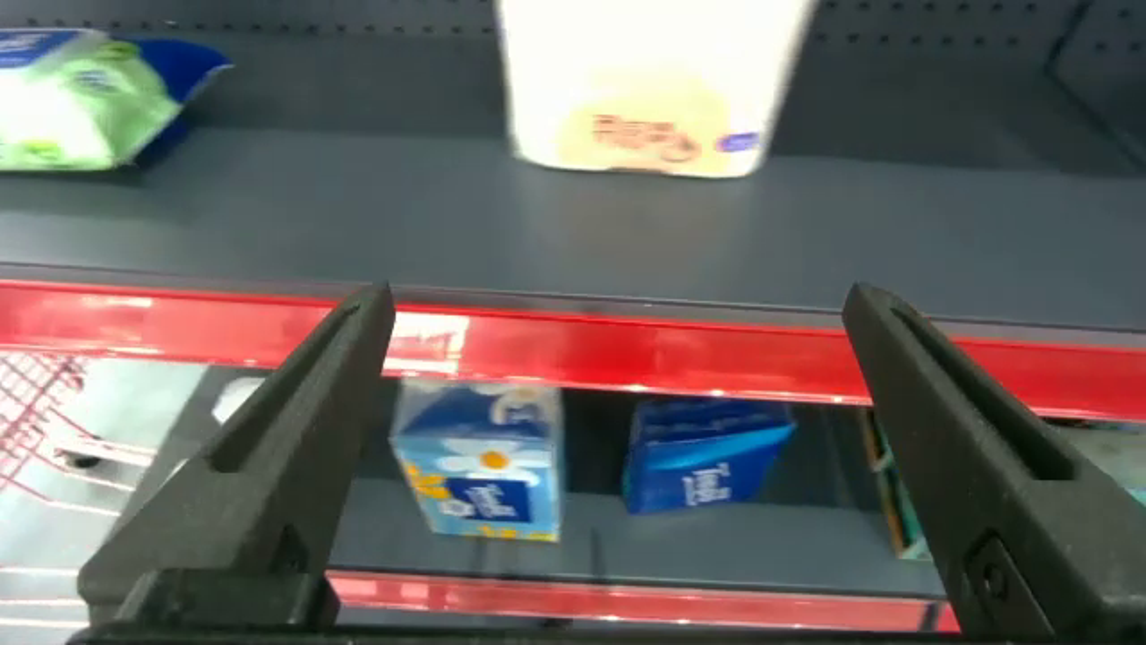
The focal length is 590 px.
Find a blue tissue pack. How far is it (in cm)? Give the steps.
Location: (706, 441)
Opposite edges: (628, 458), (781, 447)
Span in pixels = √((781 - 628)² + (458 - 447)²) = 153 px
Actual span ≈ 14.3 cm
Distance = focal length · actual span / span in pixels = 590 · 14.3 / 153 = 55.1 cm
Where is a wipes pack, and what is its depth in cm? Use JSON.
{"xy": [97, 90], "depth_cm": 33.5}
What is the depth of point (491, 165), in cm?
36.4
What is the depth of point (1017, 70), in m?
0.46
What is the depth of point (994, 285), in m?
0.31
